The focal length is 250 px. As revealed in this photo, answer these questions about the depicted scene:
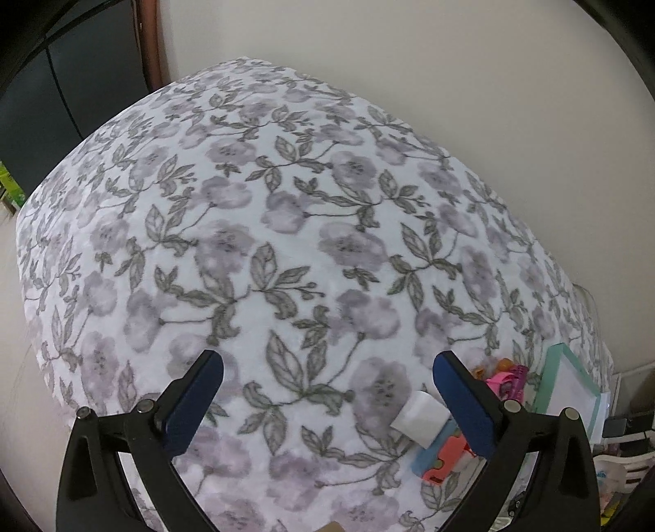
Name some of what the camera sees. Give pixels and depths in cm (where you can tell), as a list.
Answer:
- dark door (62,82)
- white block (418,415): 18.7 cm

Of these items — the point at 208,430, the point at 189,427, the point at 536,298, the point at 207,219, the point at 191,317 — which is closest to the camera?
the point at 189,427

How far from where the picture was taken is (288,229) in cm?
26.1

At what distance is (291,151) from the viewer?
1.009ft

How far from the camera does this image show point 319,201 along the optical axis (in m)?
0.282

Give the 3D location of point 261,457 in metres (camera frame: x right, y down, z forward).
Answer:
(-0.057, 0.154, 0.176)

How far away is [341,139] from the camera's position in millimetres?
333

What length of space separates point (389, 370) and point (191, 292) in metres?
0.204

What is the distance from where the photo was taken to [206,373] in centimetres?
9.2

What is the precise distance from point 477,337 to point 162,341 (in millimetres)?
335

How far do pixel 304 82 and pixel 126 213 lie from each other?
16.49 inches

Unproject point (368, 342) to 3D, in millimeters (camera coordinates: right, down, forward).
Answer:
(40, 58, 231)

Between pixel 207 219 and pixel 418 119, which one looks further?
pixel 418 119

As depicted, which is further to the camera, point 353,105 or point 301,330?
point 353,105

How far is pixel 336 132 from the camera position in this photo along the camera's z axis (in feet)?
1.108

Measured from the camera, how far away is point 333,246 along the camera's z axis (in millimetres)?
262

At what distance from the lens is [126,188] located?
0.818ft

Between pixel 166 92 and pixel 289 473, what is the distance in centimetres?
68.8
